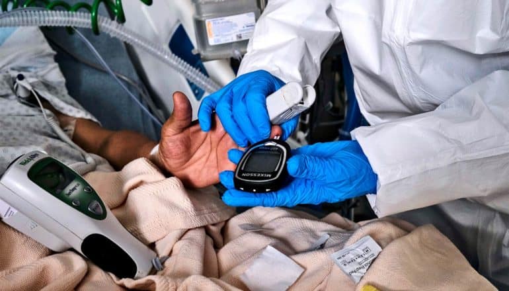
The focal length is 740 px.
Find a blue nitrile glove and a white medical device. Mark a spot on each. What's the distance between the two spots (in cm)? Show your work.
Blue nitrile glove: pixel (312, 176), depth ≈ 98.0 cm
White medical device: pixel (289, 102), depth ≈ 100.3 cm
Gap across the image ≈ 10.4 cm
Depth gap = 100.3 - 98.0 = 2.3 cm
Total distance = √(gap across the image² + depth gap²) = √(10.4² + 2.3²) = 10.7 cm
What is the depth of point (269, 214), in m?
1.087
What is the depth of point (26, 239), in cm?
97.1
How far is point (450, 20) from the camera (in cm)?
94.4
